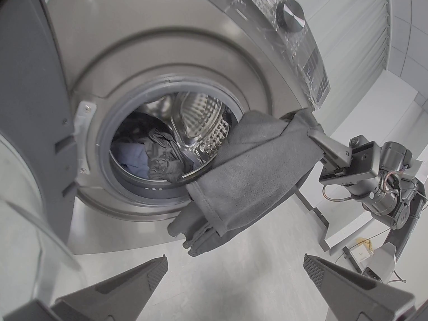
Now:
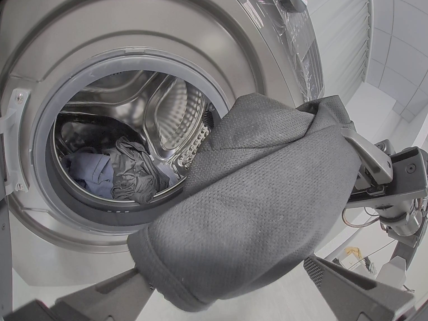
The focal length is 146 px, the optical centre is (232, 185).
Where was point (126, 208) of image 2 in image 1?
[160, 186]
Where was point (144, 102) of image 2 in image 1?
[170, 98]
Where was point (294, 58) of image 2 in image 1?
[296, 68]
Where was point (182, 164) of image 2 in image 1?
[203, 150]
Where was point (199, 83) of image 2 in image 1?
[220, 97]
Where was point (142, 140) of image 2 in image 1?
[169, 130]
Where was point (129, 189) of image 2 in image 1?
[161, 171]
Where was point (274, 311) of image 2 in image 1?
[279, 287]
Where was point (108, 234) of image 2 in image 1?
[148, 206]
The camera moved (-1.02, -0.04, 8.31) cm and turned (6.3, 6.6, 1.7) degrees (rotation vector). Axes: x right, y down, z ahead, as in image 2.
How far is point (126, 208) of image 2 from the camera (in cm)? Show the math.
Match in image 1: (160, 186)
Lens distortion: too large to triangulate
Depth ≈ 28.3 cm
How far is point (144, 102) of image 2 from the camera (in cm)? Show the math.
Match in image 1: (170, 98)
Lens distortion: too large to triangulate
Depth ≈ 33.4 cm
